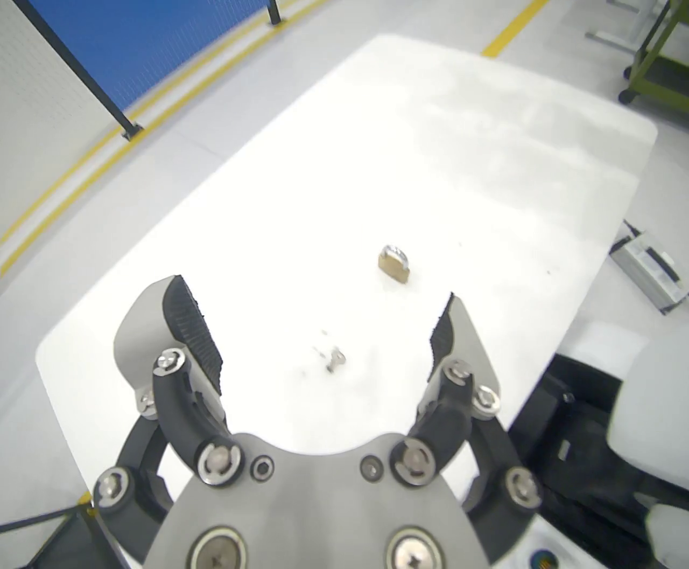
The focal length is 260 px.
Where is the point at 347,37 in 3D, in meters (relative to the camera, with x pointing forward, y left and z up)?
(1.638, -0.149, 1.676)

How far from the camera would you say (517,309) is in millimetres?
308

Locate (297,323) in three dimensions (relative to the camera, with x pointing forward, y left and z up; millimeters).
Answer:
(344, 37, -47)

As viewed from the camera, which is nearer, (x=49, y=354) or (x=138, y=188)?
(x=49, y=354)

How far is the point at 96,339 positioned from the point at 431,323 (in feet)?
1.619

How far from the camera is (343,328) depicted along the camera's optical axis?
331mm

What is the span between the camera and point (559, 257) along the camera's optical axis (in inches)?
12.73

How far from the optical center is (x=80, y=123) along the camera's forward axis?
54.10 inches

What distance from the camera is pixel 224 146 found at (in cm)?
140.7

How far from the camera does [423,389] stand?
29.0cm

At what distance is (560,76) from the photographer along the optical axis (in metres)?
1.273

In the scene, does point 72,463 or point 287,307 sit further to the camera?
point 72,463

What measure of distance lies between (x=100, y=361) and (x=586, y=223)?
72.8 centimetres

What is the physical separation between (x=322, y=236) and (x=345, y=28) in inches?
85.21

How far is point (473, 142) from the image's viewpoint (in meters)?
0.412

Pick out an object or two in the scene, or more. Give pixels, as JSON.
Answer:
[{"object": "grey case", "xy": [648, 263]}]

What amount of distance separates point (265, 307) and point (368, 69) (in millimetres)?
543

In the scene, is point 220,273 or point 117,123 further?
point 117,123
